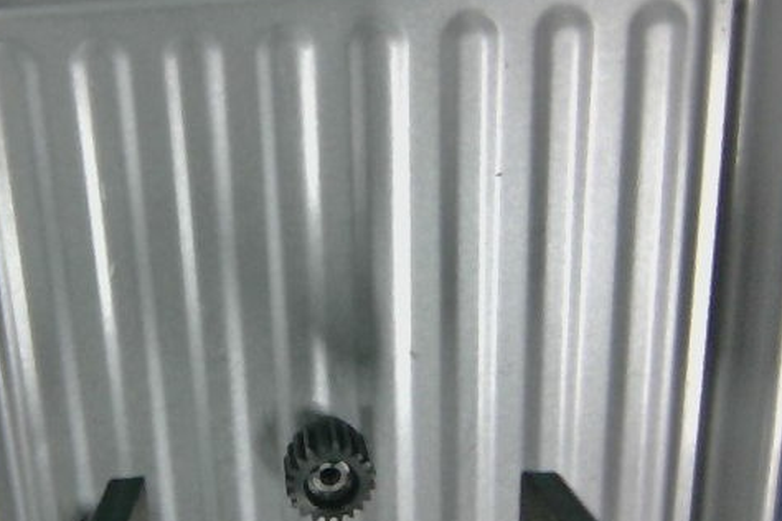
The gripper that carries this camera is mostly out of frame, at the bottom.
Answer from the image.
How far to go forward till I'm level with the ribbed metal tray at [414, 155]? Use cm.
~1.8 cm
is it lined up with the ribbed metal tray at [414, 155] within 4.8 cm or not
No
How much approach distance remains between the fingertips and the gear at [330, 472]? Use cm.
~2.4 cm
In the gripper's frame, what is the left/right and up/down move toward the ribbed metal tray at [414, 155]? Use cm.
Right: 1.9 cm, up: 7.4 cm
